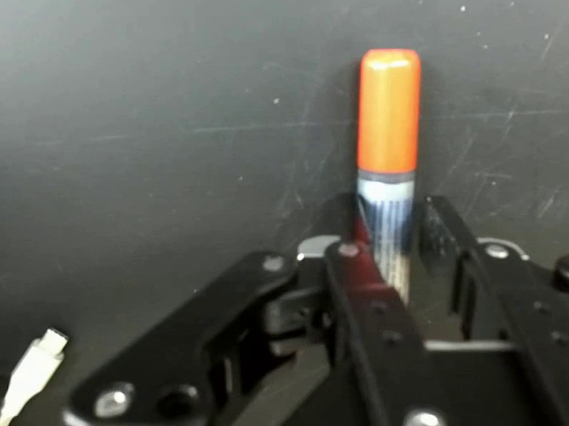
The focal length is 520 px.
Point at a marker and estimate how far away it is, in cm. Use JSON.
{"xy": [391, 65], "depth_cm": 15.3}
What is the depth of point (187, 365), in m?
0.089
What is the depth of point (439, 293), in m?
0.191
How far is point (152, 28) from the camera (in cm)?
16.1
